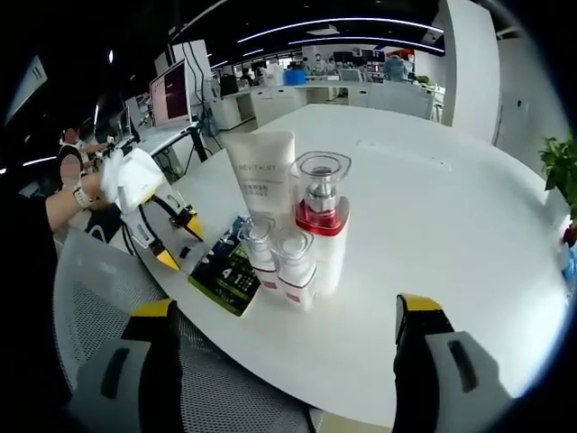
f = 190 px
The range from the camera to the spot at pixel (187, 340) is 18.4 cm.
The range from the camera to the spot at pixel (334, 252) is 15.2 cm.
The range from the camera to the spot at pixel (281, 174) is 13.2 cm.
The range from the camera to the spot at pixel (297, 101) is 234.4 cm.
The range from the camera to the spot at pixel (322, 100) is 294.5 cm.
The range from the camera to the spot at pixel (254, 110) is 271.6 cm.
